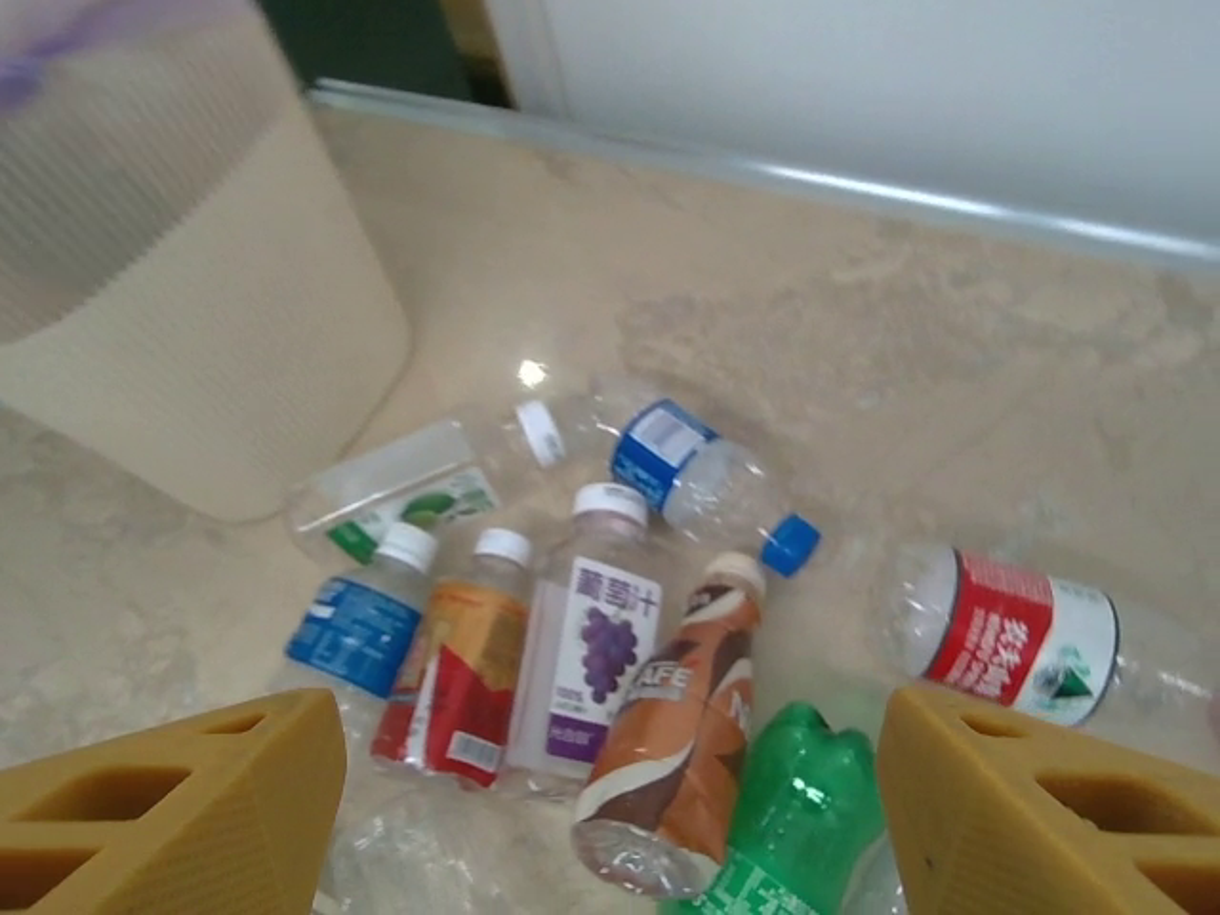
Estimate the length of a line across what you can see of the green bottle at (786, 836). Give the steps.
Physical size ≈ 5.1 cm
Edges: (737, 809), (850, 873)
Size in pixels = √((850 − 737)² + (873 − 809)²) = 130 px
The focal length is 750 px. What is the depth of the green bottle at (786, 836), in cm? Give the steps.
Depth = focal length × physical size / size in pixels = 750 × 5.1 / 130 = 29.4 cm
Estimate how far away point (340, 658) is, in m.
0.368
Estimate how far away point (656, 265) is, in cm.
54.6
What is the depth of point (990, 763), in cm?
7.1
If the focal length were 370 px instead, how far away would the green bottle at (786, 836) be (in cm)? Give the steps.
Depth = focal length × physical size / size in pixels = 370 × 5.1 / 130 = 14.5 cm
